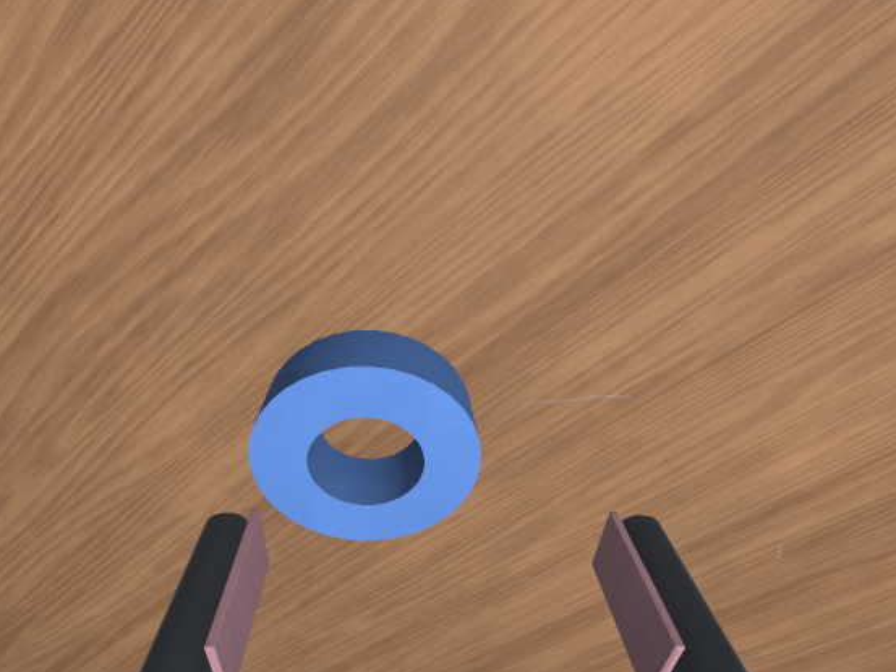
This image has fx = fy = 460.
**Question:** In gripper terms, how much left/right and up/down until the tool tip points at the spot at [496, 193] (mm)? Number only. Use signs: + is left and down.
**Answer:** -15, -73

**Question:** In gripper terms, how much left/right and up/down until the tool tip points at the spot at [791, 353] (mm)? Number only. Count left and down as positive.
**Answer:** -106, -27

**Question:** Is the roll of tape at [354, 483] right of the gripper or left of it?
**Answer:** left

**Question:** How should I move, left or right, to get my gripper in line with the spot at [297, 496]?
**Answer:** left

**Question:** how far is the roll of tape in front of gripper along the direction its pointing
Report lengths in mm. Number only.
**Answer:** 27

